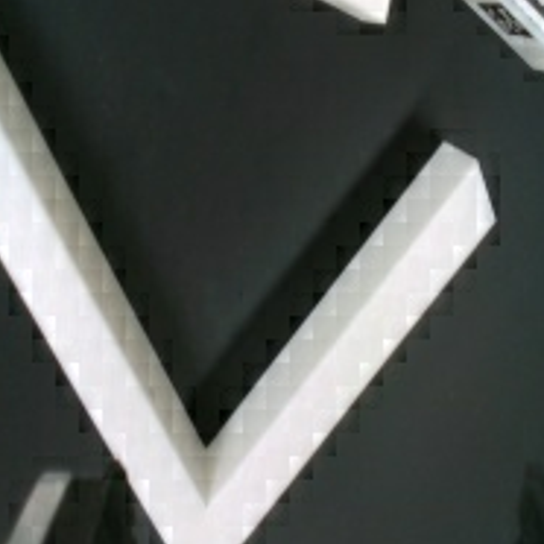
> Tell me if point 402,320 is nearer to the camera than 500 millimeters.
Yes
> What depth does the camera see point 244,133 at? (in millimeters) Roughly is fine. Tell me briefly.
The distance between the lens and point 244,133 is 219 millimeters.
> Report the point-to-point distance between point 162,510 and point 261,481. (in millimeters) Roughly is fine. Tell me briefly.
Point 261,481 lies at a distance from point 162,510 of about 46 millimeters.
